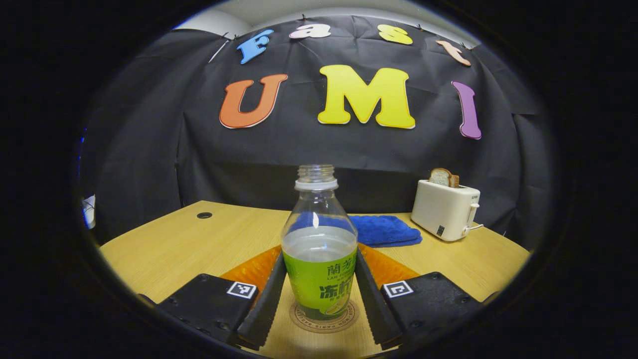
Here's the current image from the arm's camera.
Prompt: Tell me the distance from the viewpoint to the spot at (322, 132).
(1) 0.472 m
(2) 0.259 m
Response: (1) 0.472 m

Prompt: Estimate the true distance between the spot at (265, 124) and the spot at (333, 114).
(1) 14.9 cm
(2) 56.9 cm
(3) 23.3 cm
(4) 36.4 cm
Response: (3) 23.3 cm

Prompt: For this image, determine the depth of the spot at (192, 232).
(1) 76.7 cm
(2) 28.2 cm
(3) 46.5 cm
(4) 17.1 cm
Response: (2) 28.2 cm

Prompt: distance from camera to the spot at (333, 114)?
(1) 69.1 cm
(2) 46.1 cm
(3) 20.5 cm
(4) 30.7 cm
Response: (2) 46.1 cm

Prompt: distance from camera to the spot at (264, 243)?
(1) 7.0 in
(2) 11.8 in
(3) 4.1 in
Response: (2) 11.8 in

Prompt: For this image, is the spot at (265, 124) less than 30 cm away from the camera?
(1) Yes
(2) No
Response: (2) No

